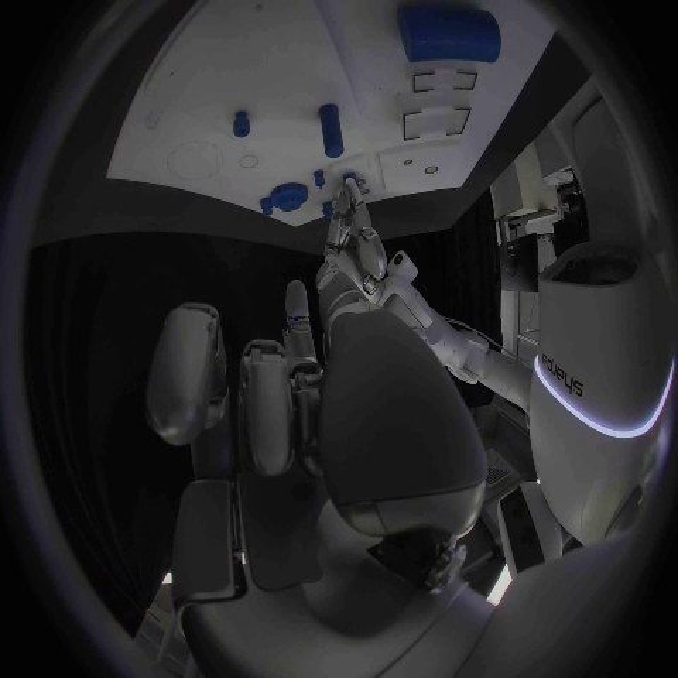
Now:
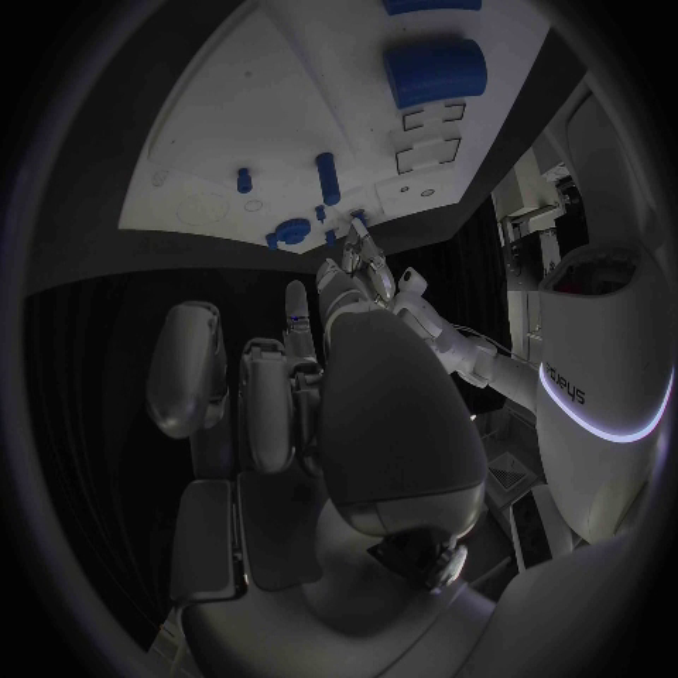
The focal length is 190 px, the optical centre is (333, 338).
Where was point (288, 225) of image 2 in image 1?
[285, 189]
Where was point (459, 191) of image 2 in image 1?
[463, 174]
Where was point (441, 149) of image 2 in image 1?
[450, 118]
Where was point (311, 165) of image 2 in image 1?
[314, 117]
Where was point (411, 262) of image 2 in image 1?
[405, 246]
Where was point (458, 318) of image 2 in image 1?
[450, 311]
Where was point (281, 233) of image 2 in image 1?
[277, 198]
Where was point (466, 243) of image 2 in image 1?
[463, 237]
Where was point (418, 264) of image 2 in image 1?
[413, 252]
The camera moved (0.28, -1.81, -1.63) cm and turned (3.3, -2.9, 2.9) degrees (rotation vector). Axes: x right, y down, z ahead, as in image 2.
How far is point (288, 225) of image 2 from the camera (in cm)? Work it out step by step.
Same point in image 1: (285, 189)
Lens distortion: too large to triangulate
Depth ≈ 28.0 cm
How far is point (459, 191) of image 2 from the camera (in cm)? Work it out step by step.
Same point in image 1: (463, 174)
Lens distortion: too large to triangulate
Depth ≈ 25.7 cm
